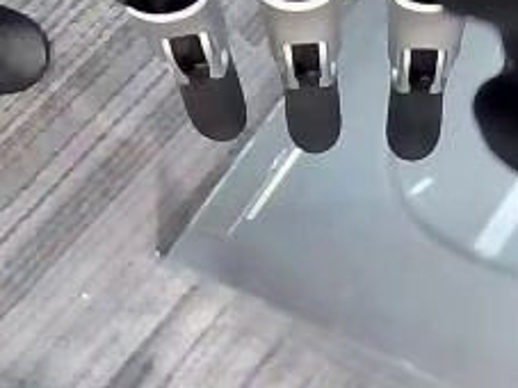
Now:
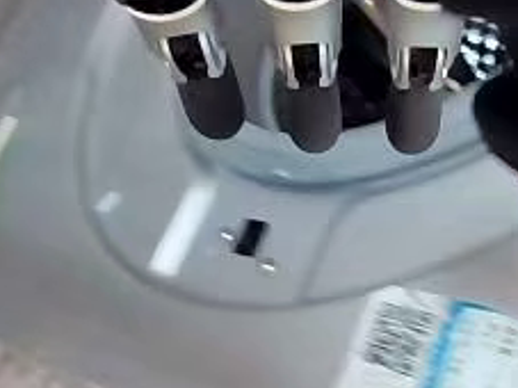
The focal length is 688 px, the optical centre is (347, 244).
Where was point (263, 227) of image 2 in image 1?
out of view
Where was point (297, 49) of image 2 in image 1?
on the gripper
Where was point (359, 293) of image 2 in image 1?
out of view
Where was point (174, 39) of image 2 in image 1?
on the gripper
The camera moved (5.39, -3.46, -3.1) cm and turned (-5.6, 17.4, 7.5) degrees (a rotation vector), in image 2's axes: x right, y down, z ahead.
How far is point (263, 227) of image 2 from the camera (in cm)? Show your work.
Match in image 1: out of view, so can't triangulate
Estimated depth ≈ 28.8 cm
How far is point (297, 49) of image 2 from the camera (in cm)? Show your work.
Match in image 1: it moves with the camera, so can't triangulate
Estimated depth ≈ 14.8 cm
